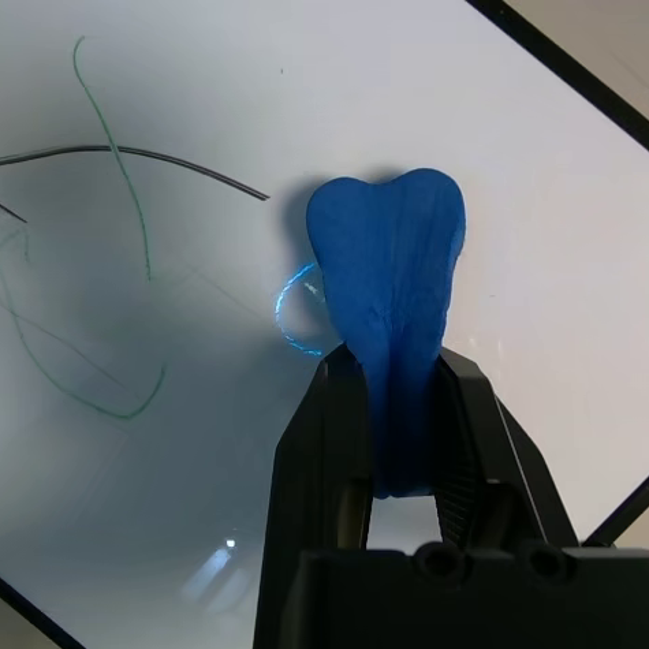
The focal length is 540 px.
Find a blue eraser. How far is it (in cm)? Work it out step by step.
Location: (385, 239)
Opposite edges: (382, 183), (416, 494)
Apparent size = √((416 − 382)² + (494 − 183)²) = 313 px
Real size ≈ 7.3 cm
Distance from the camera = focal length × real size ÷ apparent size = 540 × 7.3 ÷ 313 = 12.6 cm
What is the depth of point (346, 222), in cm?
12.4
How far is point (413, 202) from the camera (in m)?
0.126
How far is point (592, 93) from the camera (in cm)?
16.3
